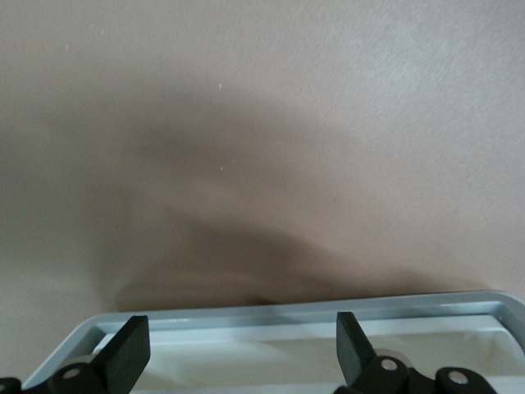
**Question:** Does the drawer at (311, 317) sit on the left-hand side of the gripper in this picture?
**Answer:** Nope

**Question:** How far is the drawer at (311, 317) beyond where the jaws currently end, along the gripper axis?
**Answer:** 0.030 m

